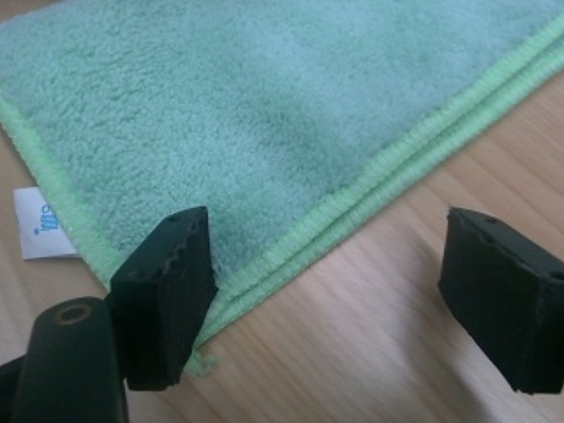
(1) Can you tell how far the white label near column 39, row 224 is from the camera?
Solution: 0.112 m
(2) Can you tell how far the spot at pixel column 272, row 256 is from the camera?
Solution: 0.094 m
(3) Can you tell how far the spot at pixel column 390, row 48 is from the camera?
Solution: 0.125 m
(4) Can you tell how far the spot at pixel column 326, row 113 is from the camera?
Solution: 0.109 m
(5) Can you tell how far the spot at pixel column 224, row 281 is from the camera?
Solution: 0.092 m
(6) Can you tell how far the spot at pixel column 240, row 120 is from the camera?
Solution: 0.111 m
